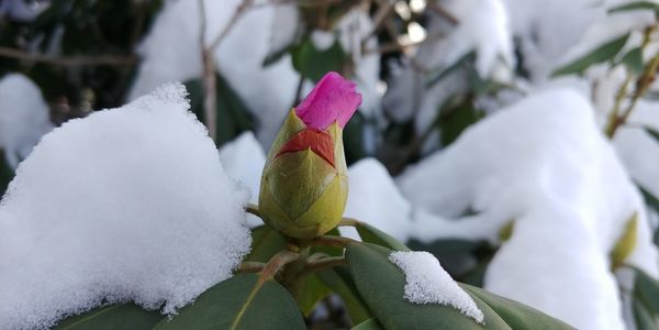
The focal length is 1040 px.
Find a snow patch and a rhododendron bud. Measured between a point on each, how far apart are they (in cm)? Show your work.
Snow patch: at (433, 283), depth ≈ 24.4 cm
Rhododendron bud: at (310, 163), depth ≈ 24.6 cm
Difference across the image ≈ 4.0 cm
Depth difference = 24.6 − 24.4 = 0.2 cm
Distance = √(difference across the image² + depth difference²) = √(4.0² + 0.2²) = 4.0 cm
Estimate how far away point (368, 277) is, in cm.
24.7
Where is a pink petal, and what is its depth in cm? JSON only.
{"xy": [330, 102], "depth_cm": 25.5}
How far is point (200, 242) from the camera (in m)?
0.250
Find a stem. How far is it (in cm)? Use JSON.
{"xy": [333, 241], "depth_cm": 26.3}
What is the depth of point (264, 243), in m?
0.285
